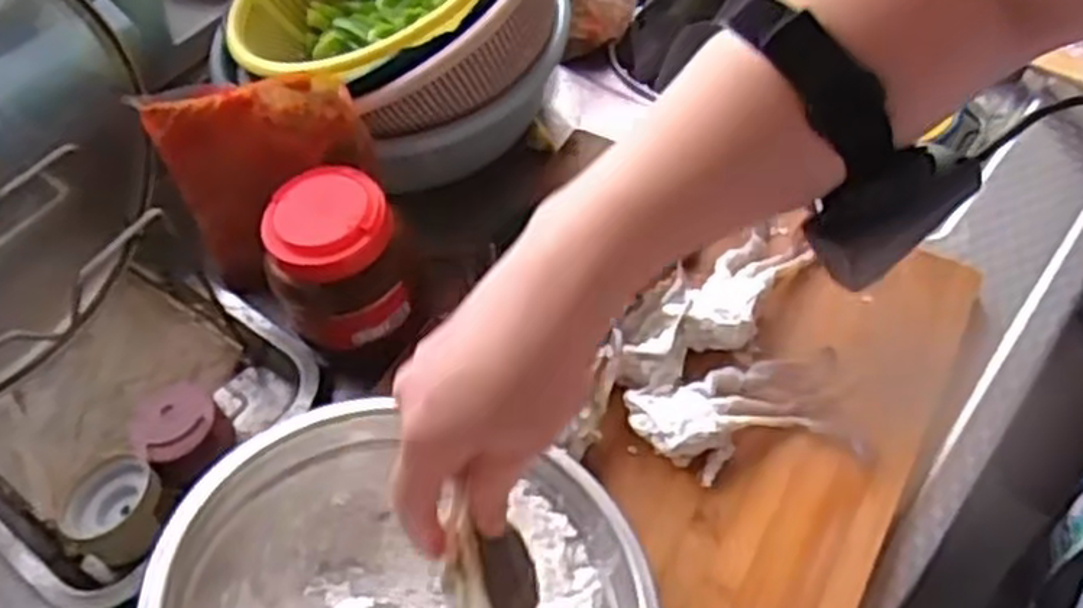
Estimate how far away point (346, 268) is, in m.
0.551
